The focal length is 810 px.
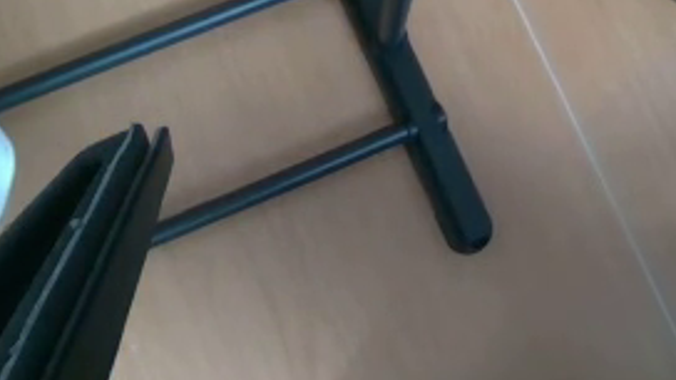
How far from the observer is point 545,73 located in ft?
2.51

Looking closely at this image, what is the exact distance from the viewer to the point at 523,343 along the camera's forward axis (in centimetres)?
72.7

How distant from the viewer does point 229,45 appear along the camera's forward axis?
2.507 feet

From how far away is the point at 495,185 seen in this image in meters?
0.75

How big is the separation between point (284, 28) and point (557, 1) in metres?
0.27

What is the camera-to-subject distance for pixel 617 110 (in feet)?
2.50

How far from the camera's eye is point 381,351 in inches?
28.54

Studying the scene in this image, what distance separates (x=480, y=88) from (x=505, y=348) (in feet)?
0.80

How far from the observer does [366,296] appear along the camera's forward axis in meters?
0.73

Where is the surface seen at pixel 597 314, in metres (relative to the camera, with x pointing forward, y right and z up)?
(0.732, 0.238, -0.113)

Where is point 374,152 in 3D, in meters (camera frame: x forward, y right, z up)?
(0.732, 0.033, 0.034)

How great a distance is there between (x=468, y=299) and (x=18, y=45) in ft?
1.54

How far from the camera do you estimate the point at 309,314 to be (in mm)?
729

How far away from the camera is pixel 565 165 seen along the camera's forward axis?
0.75 metres

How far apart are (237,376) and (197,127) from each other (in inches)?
8.86

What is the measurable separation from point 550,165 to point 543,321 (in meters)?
0.14

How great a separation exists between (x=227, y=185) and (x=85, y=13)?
0.21m

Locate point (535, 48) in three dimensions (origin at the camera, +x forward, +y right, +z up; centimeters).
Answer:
(76.9, 19.0, 13.7)
